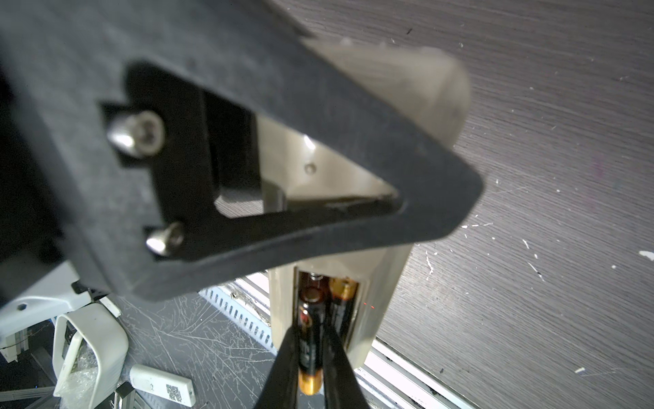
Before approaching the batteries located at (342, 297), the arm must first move 1.1 cm to the right and 2.5 cm up.
